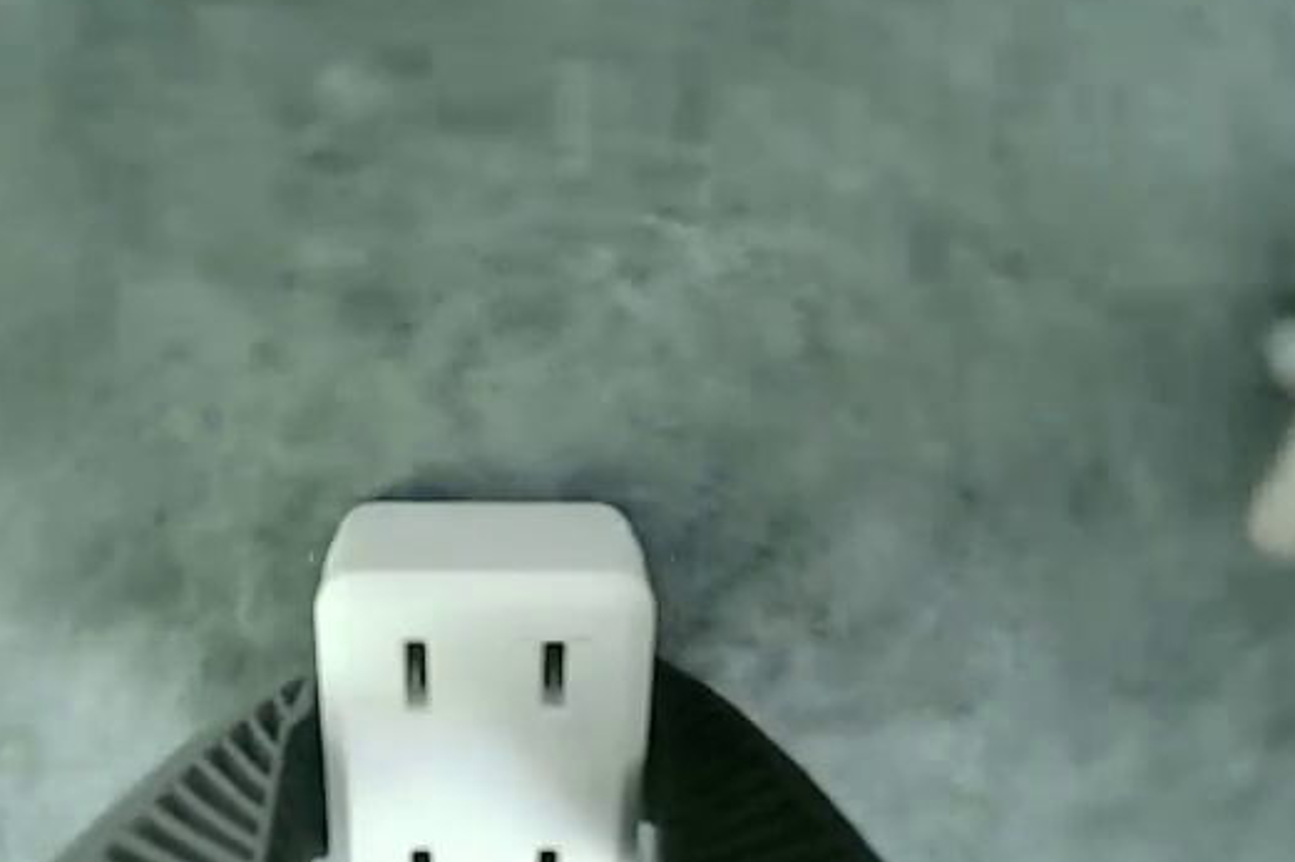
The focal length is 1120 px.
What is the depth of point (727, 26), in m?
0.089
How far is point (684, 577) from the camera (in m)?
0.109
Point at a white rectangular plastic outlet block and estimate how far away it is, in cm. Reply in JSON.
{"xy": [488, 632], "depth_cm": 9.9}
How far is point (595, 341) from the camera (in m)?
0.099
